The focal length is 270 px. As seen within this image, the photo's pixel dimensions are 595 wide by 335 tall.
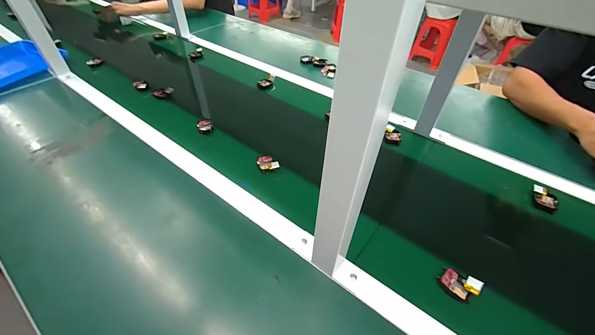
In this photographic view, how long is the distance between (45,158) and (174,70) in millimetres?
1162

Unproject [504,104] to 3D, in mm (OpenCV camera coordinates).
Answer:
(603, -184, 792)

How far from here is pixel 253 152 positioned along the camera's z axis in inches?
23.39

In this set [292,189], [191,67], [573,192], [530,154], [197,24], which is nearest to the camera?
[292,189]

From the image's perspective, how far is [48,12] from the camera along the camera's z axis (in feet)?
6.506

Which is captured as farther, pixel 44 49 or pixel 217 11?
pixel 217 11

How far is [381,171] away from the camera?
101.1 cm

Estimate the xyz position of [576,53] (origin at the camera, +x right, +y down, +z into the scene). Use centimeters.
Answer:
(73.5, -30.0, 71.6)

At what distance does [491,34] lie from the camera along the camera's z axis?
226.6 cm

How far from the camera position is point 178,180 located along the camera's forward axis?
82.5 centimetres

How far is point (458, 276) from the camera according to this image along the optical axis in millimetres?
416

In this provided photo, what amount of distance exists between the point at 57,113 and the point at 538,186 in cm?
129.6

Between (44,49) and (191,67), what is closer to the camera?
(44,49)

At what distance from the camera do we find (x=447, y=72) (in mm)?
564

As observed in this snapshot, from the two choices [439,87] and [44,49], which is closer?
[439,87]

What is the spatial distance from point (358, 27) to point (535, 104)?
0.782 metres

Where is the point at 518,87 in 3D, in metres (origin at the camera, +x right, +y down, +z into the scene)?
(0.601, -0.217, 0.738)

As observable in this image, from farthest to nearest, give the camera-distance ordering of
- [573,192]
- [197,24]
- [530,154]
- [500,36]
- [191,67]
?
[500,36] → [197,24] → [191,67] → [530,154] → [573,192]

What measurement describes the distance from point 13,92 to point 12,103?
3.1cm

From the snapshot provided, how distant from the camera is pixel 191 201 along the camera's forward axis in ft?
2.784

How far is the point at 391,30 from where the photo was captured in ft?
0.551

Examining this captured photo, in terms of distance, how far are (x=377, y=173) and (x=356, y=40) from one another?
899 mm

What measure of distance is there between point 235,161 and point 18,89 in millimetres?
725
